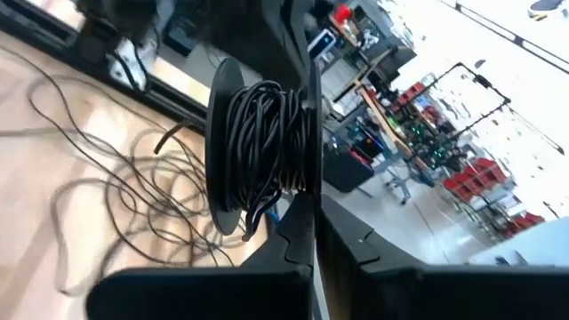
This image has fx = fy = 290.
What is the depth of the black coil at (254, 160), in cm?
11.2
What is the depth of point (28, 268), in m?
0.257
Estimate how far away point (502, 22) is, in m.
3.518
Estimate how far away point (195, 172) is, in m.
0.487
